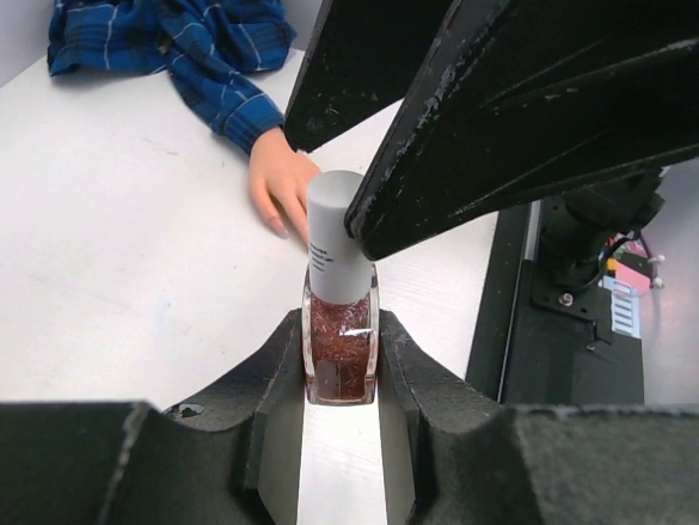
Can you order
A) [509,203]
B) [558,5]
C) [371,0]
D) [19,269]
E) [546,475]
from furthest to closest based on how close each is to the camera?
[19,269]
[371,0]
[509,203]
[558,5]
[546,475]

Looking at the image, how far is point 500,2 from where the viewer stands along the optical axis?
0.238 ft

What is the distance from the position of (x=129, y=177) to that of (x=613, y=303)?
576mm

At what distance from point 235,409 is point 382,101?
0.339 feet

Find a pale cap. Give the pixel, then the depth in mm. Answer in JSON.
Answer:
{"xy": [335, 248], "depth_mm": 111}

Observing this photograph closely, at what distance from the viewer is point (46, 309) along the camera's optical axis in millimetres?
457

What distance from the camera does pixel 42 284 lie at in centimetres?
47.3

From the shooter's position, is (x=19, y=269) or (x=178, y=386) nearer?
(x=178, y=386)

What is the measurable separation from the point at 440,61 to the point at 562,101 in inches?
0.97

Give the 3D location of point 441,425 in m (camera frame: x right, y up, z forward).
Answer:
(0.013, -0.023, 0.065)

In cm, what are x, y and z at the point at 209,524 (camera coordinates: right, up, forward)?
(-1.6, -2.9, 5.2)

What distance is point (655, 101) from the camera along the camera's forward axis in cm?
9.3

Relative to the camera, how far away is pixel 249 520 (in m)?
0.07

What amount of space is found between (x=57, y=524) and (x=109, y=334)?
0.47 meters

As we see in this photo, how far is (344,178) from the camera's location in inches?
4.32

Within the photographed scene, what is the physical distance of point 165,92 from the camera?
0.67 metres

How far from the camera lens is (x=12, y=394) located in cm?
40.7

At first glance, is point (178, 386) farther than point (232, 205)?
No
